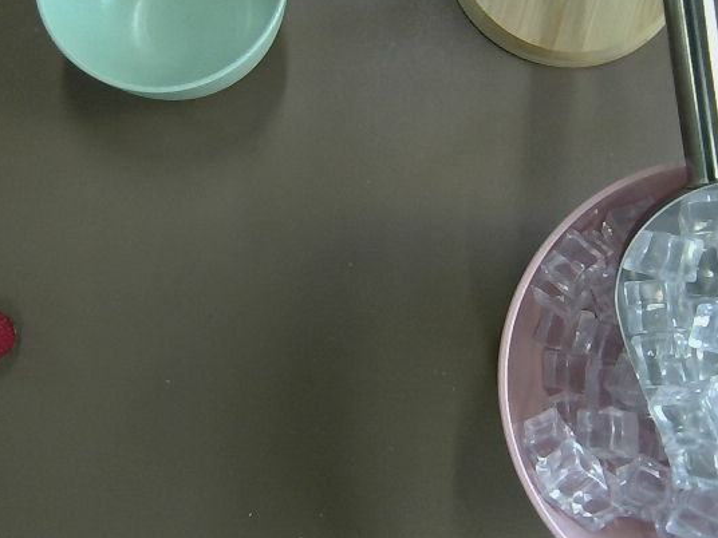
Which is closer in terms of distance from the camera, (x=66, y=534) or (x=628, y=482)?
(x=628, y=482)

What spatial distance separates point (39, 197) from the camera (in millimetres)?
375

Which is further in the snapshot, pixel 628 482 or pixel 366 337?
pixel 366 337

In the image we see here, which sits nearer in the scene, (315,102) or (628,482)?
(628,482)

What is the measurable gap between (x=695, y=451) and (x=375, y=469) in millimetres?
167

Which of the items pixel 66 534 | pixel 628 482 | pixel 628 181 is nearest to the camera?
pixel 628 181

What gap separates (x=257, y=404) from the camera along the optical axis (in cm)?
36.0

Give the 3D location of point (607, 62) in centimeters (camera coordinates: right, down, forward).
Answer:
(15.3, -12.8, 37.5)

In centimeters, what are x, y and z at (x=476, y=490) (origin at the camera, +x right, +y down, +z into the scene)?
(6.7, 12.6, 35.2)

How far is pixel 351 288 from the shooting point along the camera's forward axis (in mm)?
366

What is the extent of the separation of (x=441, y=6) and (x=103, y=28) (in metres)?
0.201

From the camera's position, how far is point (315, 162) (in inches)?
14.71

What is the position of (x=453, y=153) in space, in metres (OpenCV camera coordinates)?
(0.057, -0.070, 0.372)

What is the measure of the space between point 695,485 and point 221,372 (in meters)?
0.249

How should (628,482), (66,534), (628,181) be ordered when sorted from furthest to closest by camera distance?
(66,534), (628,482), (628,181)

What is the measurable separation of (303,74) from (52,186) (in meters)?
0.165

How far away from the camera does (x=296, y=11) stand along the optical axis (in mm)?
384

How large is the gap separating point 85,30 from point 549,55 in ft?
0.881

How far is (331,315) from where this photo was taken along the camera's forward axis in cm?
36.4

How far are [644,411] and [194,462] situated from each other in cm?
24.3

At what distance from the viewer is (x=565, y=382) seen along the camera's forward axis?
13.03 inches

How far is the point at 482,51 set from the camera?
37.8 cm

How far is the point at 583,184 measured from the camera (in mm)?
368
